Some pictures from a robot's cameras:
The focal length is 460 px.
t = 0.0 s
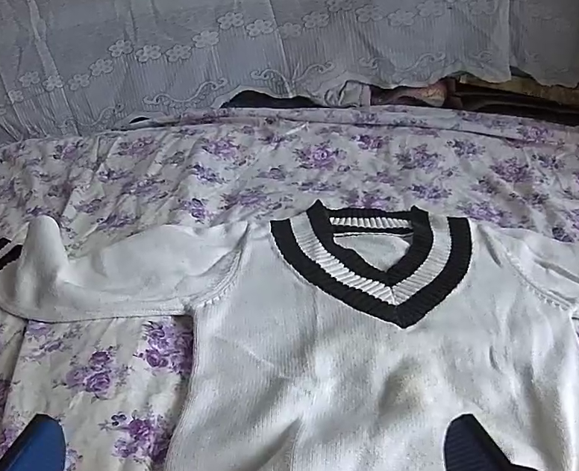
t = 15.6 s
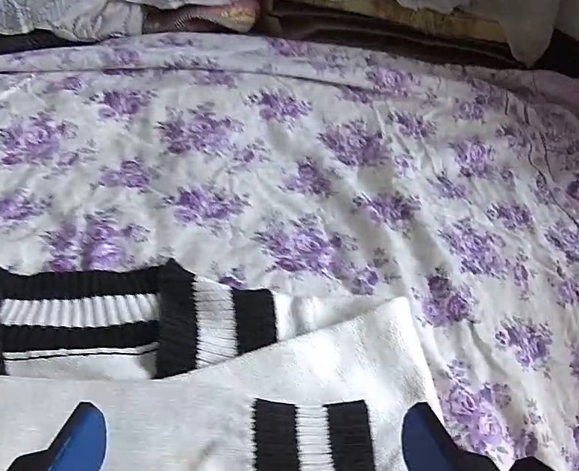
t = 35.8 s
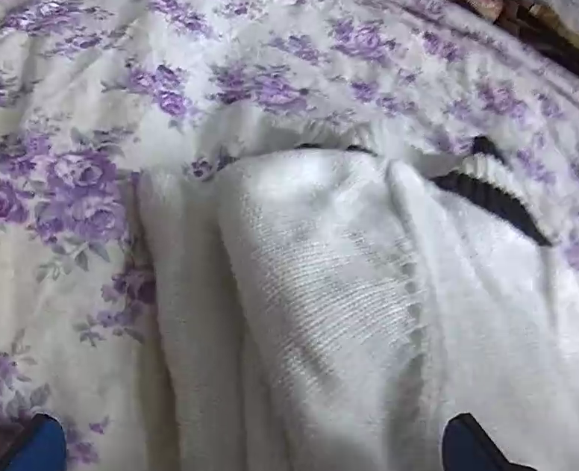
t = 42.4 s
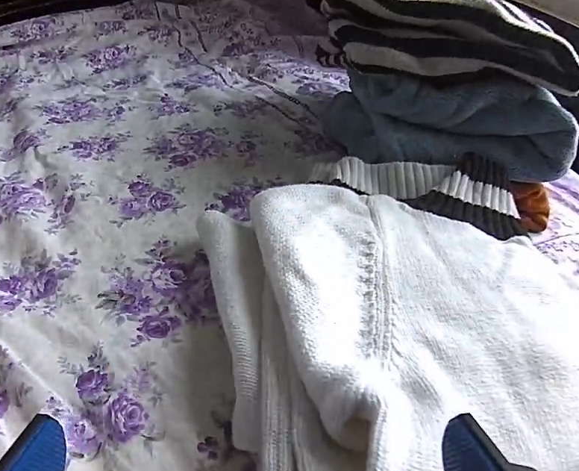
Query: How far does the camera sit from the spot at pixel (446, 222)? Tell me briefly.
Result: 27.0 cm, roughly.
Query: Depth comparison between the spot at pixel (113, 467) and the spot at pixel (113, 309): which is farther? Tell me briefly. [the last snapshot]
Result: The spot at pixel (113, 309), by depth.
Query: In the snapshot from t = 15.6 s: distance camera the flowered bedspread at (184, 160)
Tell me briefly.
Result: 39.2 cm from the camera.
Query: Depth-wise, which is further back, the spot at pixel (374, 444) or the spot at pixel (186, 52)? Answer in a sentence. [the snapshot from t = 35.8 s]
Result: The spot at pixel (186, 52) is the farther one.
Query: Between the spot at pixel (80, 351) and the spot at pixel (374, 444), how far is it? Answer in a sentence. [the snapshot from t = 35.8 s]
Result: I'd say 8.7 cm.
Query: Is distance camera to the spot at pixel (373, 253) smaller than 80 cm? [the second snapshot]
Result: yes
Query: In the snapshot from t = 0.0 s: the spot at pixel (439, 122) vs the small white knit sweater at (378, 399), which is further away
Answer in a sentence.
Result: That would be the spot at pixel (439, 122).
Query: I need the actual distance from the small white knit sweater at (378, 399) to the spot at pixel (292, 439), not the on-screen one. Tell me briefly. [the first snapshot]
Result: 7.2 cm or so.
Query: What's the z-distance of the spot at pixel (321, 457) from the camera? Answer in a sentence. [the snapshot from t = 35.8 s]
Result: It's 10.3 cm away.
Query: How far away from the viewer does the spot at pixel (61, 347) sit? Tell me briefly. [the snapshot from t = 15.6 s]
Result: Depth: 22.9 cm.
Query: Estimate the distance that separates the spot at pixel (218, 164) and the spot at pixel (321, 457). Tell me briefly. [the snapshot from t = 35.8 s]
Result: Close to 15.5 cm.
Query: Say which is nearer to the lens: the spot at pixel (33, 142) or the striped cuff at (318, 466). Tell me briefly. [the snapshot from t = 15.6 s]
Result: The striped cuff at (318, 466).
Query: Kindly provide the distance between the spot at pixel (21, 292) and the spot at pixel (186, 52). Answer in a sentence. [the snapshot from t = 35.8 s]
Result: It comes to 20.1 cm.
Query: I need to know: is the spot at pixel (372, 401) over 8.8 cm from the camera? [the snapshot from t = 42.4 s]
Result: yes
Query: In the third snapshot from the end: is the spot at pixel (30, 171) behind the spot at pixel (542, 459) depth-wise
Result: yes
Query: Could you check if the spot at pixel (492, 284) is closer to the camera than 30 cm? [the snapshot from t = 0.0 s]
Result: no
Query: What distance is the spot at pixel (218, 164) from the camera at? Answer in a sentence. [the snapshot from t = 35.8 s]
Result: The depth is 22.2 cm.
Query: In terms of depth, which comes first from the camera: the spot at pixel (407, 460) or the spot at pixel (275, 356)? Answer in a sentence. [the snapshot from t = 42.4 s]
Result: The spot at pixel (407, 460) is nearer.
